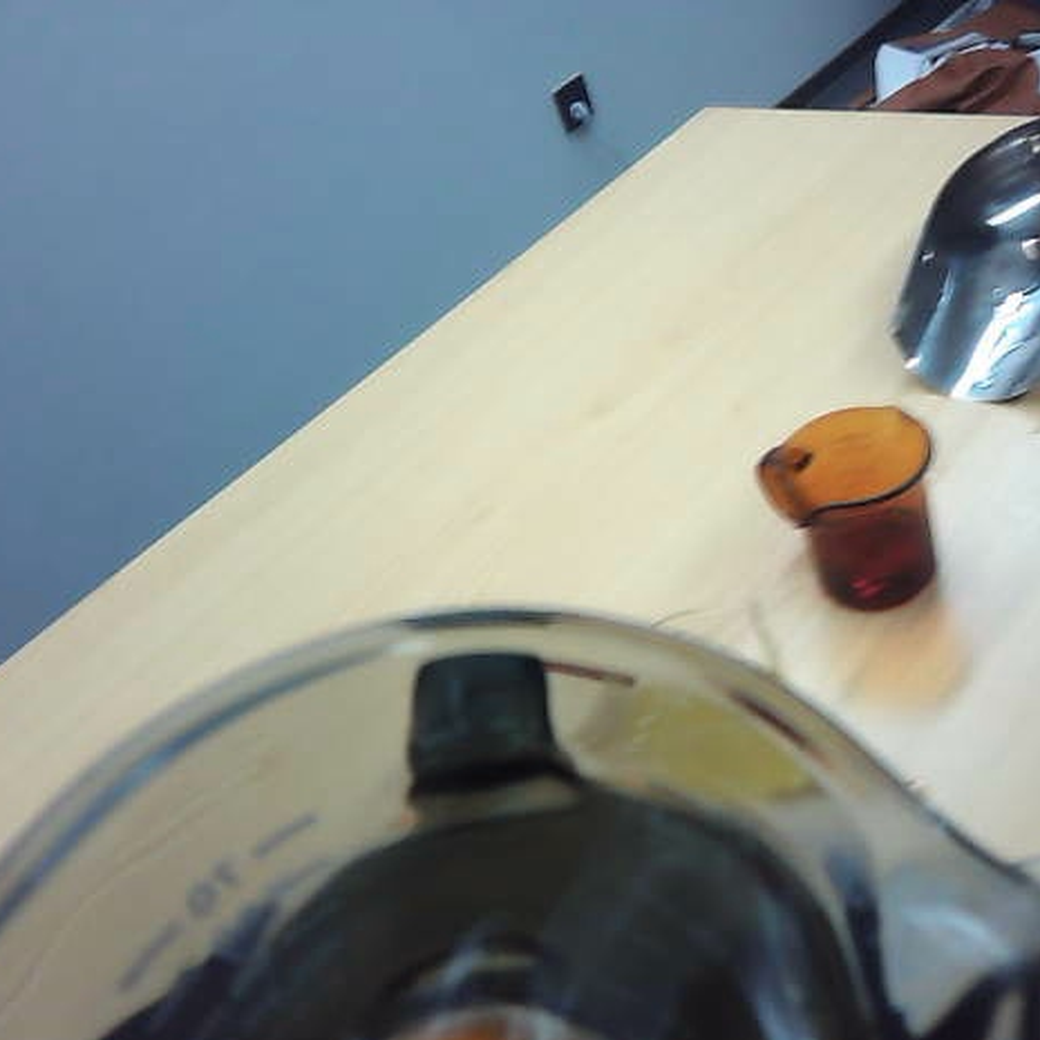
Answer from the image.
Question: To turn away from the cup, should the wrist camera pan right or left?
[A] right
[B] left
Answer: B

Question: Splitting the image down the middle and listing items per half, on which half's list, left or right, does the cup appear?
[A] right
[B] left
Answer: A

